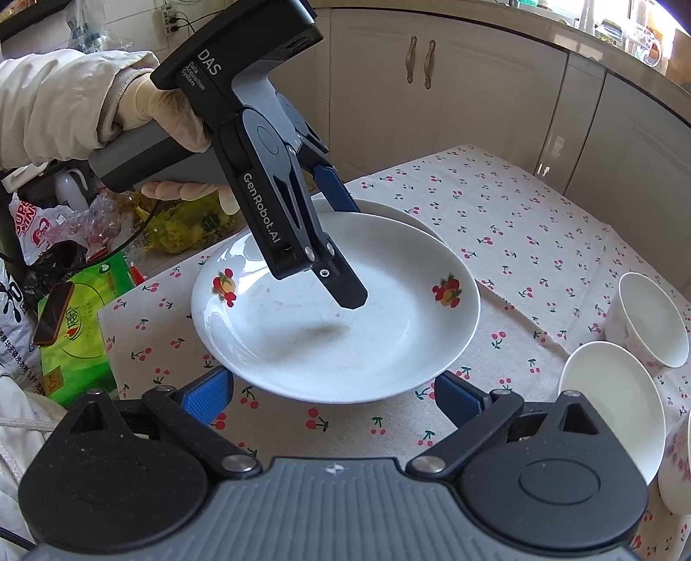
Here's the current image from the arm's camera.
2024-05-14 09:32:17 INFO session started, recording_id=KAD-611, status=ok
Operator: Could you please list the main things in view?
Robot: Grippers, plate, cups, tablecloth, gloved hand, cabinets, bags
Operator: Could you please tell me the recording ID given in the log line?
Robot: The recording ID is KAD-611.
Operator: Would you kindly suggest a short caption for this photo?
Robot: Handheld grippers handling a plate
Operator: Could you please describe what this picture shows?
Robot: A gloved hand uses a black handheld gripper on a white plate with fruit designs, over a patterned tablecloth with white cups nearby, while another gripper's jaws are visible in the foreground.
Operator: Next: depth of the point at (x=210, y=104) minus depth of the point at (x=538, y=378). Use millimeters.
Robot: -81 mm
